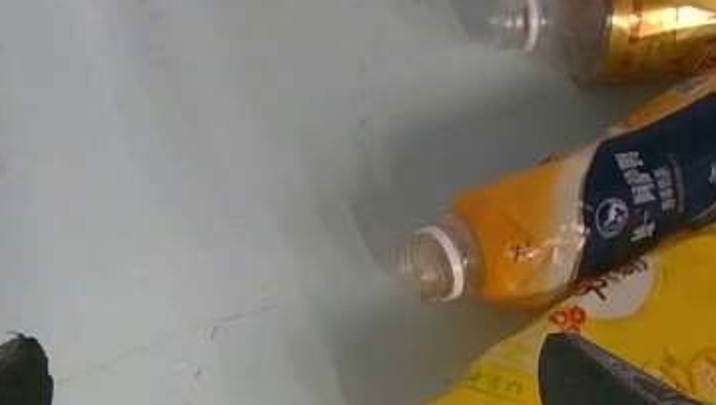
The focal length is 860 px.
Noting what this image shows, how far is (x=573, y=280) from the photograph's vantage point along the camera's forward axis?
344 mm

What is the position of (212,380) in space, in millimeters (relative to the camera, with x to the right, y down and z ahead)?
(-60, 73, 347)

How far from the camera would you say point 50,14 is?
430 mm

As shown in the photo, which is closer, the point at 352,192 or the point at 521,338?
the point at 521,338

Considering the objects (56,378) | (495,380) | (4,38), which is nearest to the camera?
(495,380)

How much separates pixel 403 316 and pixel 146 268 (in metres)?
0.11

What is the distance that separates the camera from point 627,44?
40.8cm

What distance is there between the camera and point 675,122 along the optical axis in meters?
0.37

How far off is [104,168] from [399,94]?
14.8 centimetres

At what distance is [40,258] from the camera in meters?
0.36

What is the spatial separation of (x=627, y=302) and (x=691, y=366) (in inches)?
1.29

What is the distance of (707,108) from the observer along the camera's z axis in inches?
14.75

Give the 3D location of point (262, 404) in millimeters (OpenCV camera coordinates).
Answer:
(-40, 82, 344)

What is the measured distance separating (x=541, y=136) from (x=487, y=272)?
0.375ft

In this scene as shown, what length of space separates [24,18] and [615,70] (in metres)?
0.29

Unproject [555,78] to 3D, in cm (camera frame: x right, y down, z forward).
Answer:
(9.9, -6.2, 44.8)

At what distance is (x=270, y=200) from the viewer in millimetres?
392

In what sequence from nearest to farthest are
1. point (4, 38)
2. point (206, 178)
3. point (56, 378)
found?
point (56, 378), point (206, 178), point (4, 38)

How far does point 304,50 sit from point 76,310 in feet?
0.57

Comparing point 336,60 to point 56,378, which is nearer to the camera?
point 56,378

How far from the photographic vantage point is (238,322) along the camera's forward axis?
361 millimetres

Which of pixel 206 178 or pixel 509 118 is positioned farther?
pixel 509 118

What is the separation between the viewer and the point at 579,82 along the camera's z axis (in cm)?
44.1
